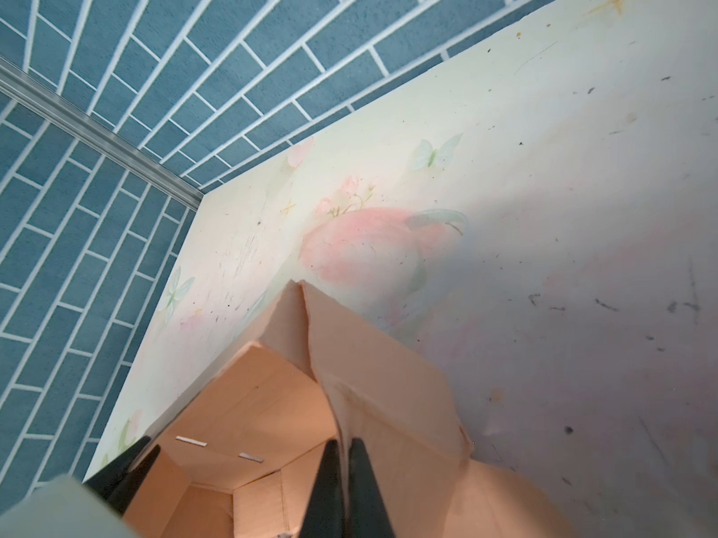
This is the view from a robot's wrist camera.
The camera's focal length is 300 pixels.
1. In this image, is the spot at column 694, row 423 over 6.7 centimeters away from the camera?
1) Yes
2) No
1) Yes
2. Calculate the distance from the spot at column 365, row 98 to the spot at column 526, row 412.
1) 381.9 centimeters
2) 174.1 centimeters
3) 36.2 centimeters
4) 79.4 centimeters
3) 36.2 centimeters
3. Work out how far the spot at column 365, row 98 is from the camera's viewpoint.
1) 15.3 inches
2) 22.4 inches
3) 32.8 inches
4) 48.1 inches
1) 15.3 inches
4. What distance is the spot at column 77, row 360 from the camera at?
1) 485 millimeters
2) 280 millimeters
1) 485 millimeters
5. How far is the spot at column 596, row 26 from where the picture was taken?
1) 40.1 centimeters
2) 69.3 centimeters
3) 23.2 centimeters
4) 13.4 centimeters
3) 23.2 centimeters
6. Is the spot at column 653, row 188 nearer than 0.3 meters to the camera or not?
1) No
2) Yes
2) Yes
